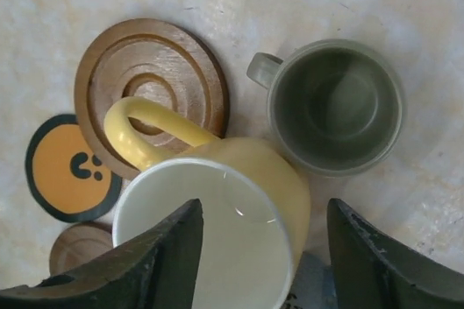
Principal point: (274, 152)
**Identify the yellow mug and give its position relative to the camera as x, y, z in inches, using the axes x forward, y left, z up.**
(5.6, 0.6, -0.3)

